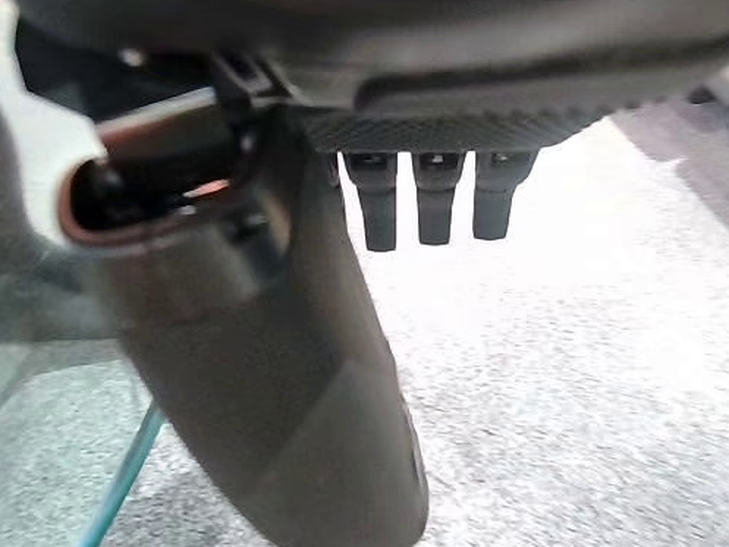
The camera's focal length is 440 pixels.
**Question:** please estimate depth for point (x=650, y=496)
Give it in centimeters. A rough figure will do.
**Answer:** 44 cm

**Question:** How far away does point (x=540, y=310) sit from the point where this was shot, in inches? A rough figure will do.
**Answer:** 21 in

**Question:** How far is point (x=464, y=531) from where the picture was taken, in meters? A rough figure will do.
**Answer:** 0.43 m

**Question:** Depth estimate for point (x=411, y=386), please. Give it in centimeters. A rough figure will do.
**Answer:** 50 cm

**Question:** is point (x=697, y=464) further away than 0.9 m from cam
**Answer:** No

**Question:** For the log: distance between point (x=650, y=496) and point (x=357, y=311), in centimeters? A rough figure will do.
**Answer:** 53 cm

